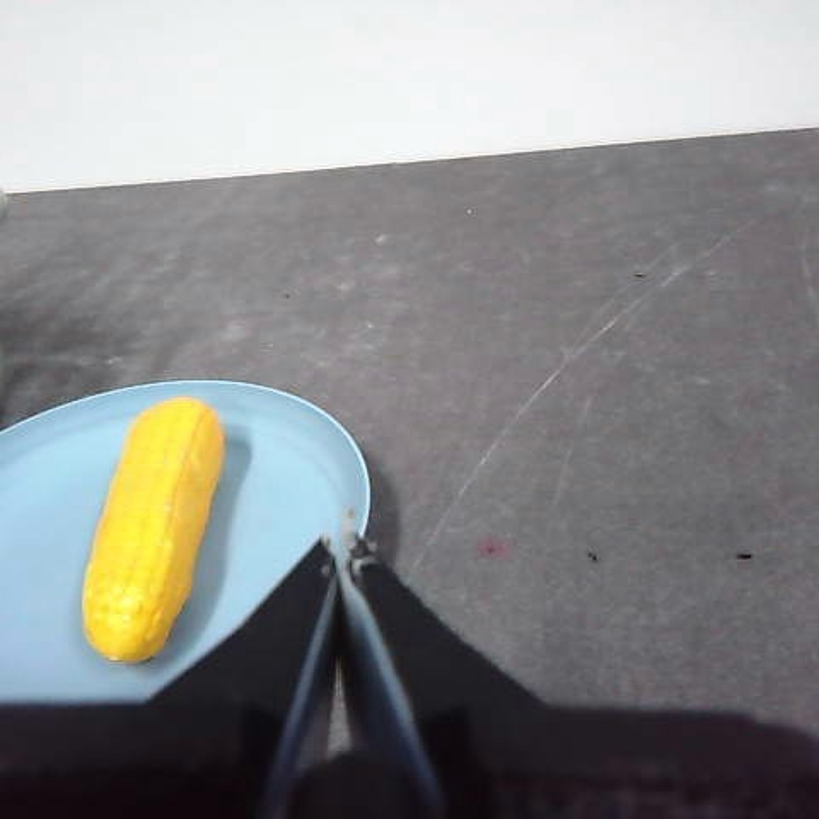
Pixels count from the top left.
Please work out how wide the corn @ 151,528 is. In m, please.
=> The real width of the corn @ 151,528 is roughly 0.038 m.
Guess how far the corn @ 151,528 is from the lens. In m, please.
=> In camera coordinates, the corn @ 151,528 has a depth of 0.274 m.
